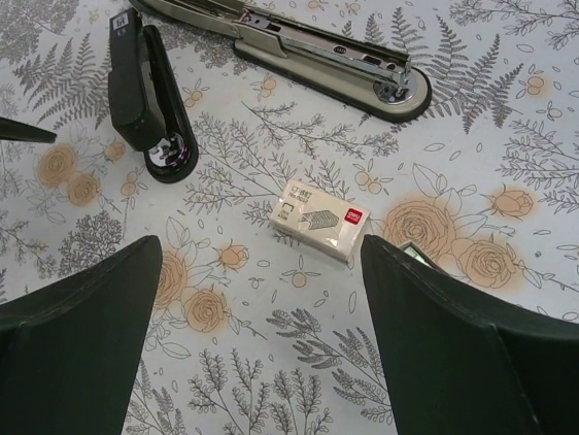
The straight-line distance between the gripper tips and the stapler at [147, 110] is 14.2 cm.
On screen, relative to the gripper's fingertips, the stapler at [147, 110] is higher.
